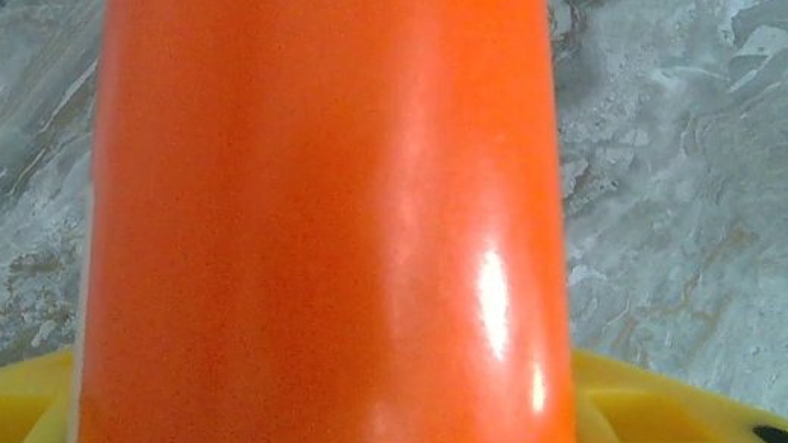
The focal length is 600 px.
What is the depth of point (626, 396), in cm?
6.7
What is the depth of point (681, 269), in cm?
30.2
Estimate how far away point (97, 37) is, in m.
0.434
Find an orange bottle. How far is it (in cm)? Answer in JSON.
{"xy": [325, 317], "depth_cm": 5.1}
